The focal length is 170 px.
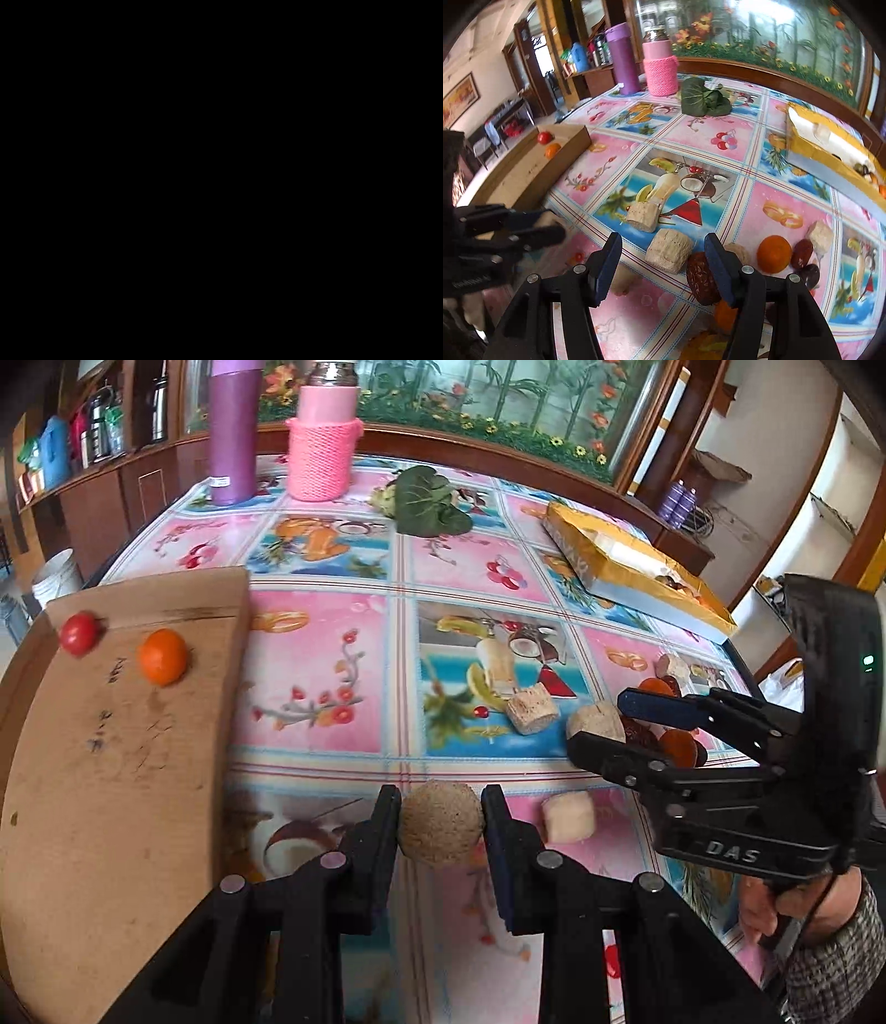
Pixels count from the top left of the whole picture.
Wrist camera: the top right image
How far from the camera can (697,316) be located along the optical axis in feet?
0.351

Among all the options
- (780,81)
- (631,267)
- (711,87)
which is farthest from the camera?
(780,81)

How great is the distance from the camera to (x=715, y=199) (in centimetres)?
17.4

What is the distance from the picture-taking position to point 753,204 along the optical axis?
6.41 inches

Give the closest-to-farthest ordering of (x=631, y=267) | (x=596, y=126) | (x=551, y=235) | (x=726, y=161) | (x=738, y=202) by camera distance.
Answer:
(x=551, y=235) < (x=631, y=267) < (x=738, y=202) < (x=726, y=161) < (x=596, y=126)

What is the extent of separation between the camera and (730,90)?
351mm

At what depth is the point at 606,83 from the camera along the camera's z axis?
49.72 inches

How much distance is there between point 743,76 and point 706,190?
1105 mm

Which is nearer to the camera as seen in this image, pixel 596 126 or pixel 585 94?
pixel 596 126

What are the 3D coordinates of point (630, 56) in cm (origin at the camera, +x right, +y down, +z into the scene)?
(-8.6, -35.8, 34.1)

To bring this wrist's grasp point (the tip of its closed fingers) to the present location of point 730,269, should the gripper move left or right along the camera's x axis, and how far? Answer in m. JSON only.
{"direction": "right", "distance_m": 0.033}

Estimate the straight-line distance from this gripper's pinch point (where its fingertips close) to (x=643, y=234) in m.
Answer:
0.036

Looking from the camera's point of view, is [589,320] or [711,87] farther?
[711,87]

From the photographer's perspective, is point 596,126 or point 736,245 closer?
point 736,245

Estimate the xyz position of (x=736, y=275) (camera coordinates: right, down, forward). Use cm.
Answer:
(3.7, 4.1, 7.0)

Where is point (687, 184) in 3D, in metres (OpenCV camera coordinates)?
(0.028, -0.007, 0.191)

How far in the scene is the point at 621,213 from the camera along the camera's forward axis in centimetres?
17.8

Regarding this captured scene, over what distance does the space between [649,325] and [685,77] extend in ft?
1.858

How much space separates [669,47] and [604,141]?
26.7 centimetres

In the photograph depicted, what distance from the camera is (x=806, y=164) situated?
0.550ft

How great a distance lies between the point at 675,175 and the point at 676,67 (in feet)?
0.991

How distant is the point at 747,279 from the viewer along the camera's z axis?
0.066 meters

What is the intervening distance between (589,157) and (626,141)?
0.066 metres

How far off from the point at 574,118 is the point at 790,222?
493 mm

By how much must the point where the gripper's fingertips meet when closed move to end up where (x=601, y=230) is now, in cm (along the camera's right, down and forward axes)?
(-6.5, 0.5, 3.8)

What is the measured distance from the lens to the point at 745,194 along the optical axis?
17.3 centimetres

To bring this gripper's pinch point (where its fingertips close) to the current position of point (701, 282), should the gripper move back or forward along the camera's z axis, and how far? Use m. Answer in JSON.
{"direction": "back", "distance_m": 0.023}
